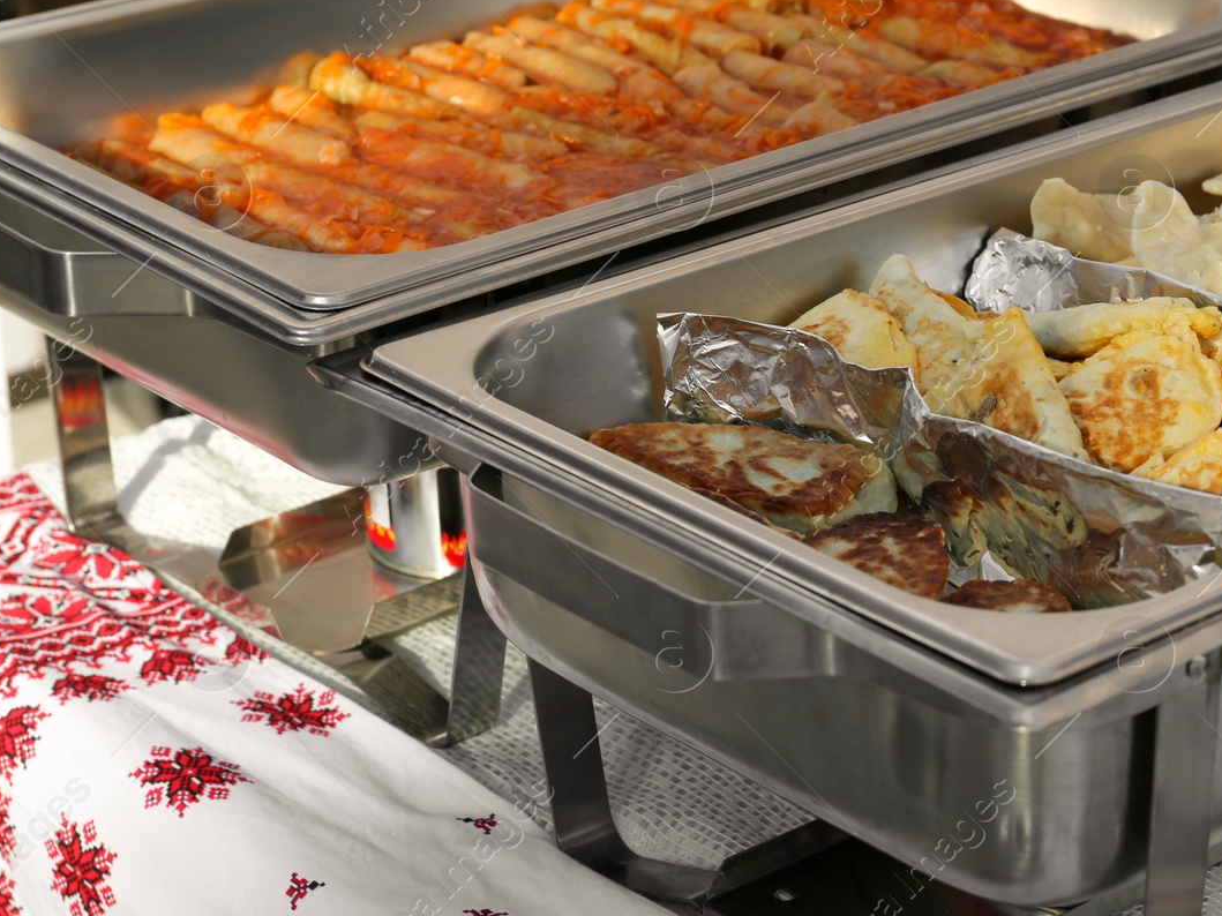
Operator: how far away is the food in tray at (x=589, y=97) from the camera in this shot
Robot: 114.7 centimeters.
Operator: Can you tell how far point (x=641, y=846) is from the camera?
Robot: 90.9 centimeters.
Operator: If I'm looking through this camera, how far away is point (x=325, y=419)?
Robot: 90.2 centimeters.
